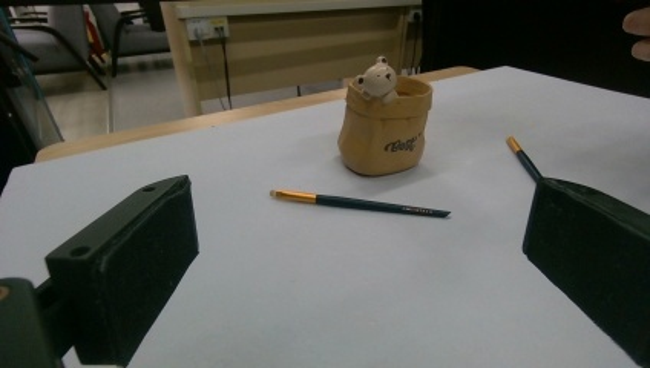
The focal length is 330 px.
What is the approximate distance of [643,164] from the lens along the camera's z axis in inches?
13.42

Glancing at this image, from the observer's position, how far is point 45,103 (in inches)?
62.29

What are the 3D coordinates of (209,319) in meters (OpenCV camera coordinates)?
(-0.067, 0.078, 0.191)

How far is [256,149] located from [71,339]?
317mm

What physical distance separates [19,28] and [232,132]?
319.9 cm

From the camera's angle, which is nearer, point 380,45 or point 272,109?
point 272,109

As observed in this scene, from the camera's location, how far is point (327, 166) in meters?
0.338

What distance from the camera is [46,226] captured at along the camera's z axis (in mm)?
258

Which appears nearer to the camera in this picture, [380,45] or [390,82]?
[390,82]

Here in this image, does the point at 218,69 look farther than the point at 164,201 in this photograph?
Yes

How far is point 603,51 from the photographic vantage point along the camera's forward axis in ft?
3.315

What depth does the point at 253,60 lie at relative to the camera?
1589 mm

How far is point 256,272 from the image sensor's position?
0.221 m

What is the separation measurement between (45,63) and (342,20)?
2447mm

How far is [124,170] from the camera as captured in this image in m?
0.328

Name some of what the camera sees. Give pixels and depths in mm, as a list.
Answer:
- cup [385, 126]: 289 mm

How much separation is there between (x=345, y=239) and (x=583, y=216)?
182 millimetres

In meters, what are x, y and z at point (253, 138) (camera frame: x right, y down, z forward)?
(-0.084, -0.053, 0.390)
